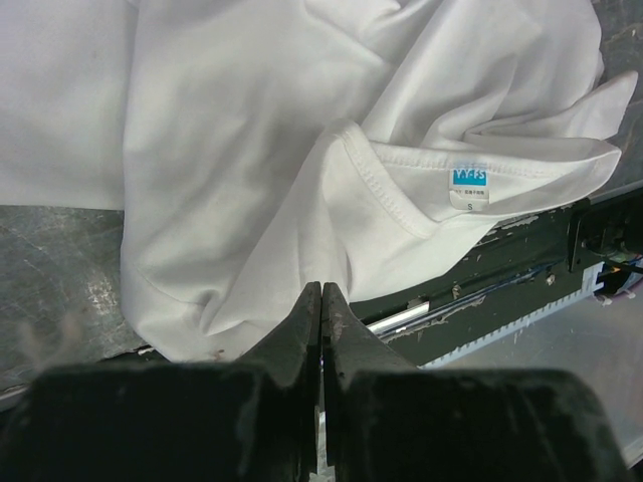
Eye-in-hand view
Of point (x=100, y=56) and point (x=358, y=64), the camera is farther from point (x=358, y=64).
As far as I can tell, point (x=105, y=234) is 8.6 inches from the camera.
From the lens, point (x=128, y=41) is about 7.7 inches away.
Looking through the camera, point (x=350, y=41) is about 9.0 inches away.
The Euclidean distance from point (x=105, y=234) to point (x=71, y=343) measures 2.8 inches.
Of the pair point (x=71, y=343) and point (x=563, y=242), the one farther out is point (x=563, y=242).
